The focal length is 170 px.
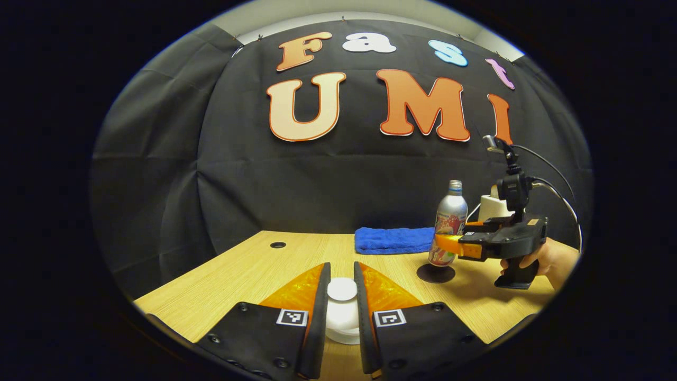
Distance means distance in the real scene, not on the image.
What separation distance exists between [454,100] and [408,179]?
0.42m

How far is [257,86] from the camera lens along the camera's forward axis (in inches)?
20.37

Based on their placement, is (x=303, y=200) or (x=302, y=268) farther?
(x=303, y=200)

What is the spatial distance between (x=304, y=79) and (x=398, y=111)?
1.275ft

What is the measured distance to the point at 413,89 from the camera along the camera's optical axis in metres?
0.46

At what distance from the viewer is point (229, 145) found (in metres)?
0.56

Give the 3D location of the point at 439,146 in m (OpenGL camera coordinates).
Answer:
(0.368, 0.200, -0.518)

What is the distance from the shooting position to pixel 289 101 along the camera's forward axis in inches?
21.04

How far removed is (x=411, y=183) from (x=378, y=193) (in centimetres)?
12.6

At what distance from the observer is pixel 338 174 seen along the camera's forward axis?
589mm

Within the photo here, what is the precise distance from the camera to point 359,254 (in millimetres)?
476

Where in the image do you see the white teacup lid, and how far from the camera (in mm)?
(342, 290), 98 mm

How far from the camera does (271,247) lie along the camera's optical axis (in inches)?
20.16

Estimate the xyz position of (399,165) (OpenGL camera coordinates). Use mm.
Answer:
(211, 115, -557)

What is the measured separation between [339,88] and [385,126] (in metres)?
0.24

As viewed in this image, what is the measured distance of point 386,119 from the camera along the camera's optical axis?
51.7cm

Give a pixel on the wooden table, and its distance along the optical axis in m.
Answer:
(254, 264), 0.385 m

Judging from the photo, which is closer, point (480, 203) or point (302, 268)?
point (302, 268)
